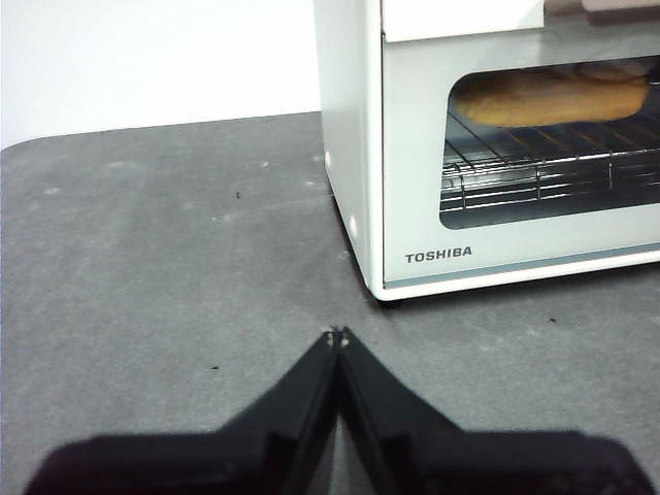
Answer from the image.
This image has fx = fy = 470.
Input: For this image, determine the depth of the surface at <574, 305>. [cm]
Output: Approximately 31.2 cm.
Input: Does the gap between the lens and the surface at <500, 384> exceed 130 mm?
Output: Yes.
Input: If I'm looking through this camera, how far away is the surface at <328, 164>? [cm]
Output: Approximately 41.5 cm.
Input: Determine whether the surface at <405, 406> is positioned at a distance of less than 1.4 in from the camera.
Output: No.
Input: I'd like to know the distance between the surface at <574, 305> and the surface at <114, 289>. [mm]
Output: Approximately 332 mm.
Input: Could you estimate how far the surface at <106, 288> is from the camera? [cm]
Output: Approximately 36.3 cm.
